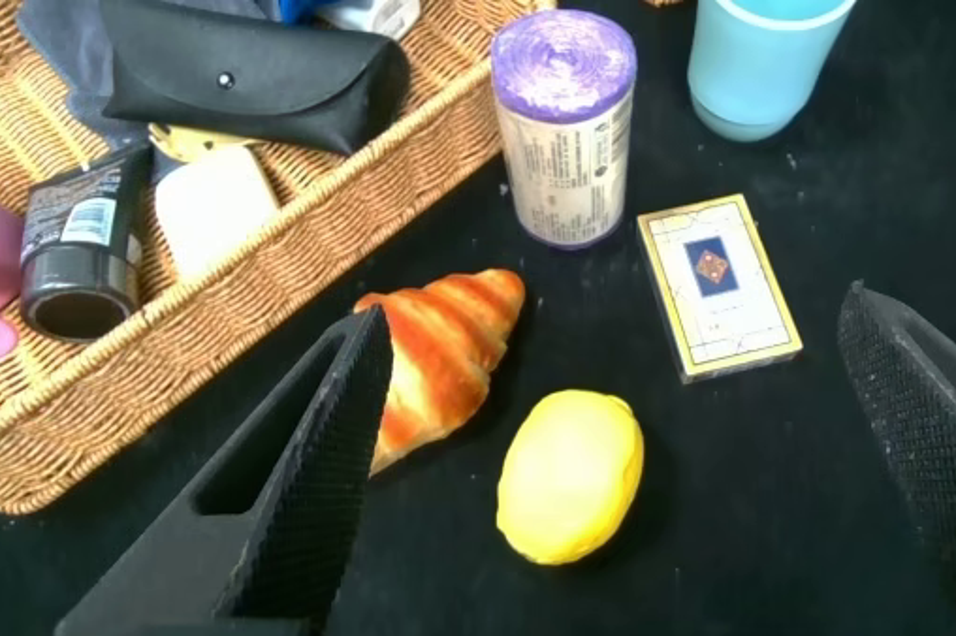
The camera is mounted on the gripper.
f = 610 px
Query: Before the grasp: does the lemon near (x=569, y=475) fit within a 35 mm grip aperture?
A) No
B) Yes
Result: A) No
